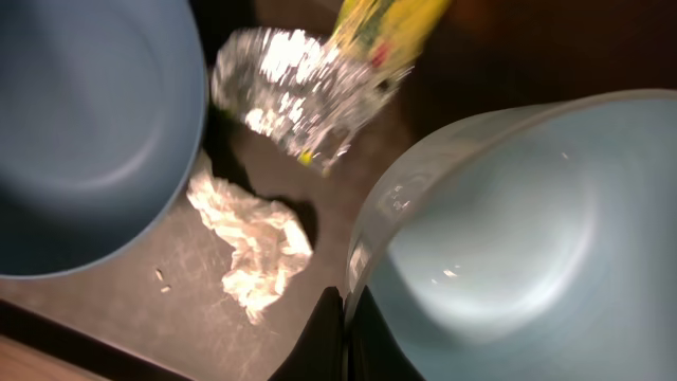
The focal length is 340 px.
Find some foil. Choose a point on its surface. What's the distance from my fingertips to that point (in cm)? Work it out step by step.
Where the fingertips would meet: at (334, 315), depth ~ 9.5 cm
Foil: at (304, 94), depth ~ 20.3 cm
Forward = object depth - fingertip depth = 20.3 - 9.5 = 10.8 cm
Right of the fingertips ~ -1.8 cm
Down from the fingertips ~ -9.1 cm
Distance = sqrt(forward**2 + right**2 + down**2) = sqrt(10.8**2 + (-1.8)**2 + (-9.1)**2) = 14.2 cm
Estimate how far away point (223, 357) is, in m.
0.242
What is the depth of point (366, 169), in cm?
22.2
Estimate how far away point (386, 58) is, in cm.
19.1
